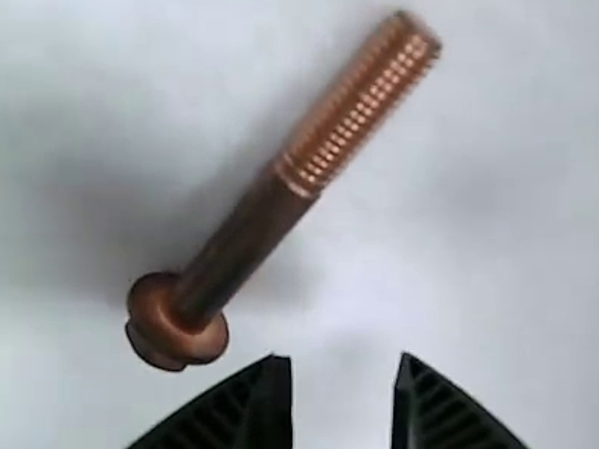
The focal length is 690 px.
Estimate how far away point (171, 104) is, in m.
0.112
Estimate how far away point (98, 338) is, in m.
0.150
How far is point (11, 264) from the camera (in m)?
0.135
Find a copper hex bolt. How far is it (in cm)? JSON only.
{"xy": [179, 326], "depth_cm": 13.0}
